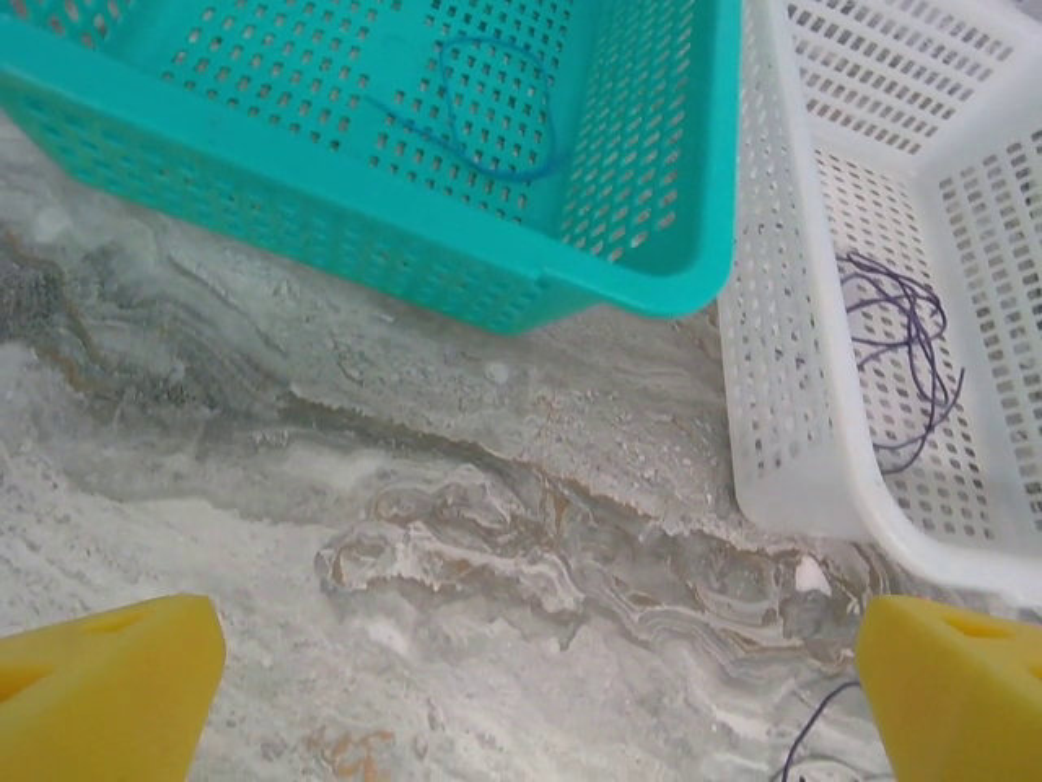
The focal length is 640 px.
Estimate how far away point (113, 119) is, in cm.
15.1
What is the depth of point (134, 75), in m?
0.151
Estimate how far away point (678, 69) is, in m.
0.268
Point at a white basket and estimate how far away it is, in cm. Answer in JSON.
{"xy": [891, 113], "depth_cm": 42.2}
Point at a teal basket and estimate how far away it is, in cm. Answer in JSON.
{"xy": [505, 163], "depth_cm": 32.0}
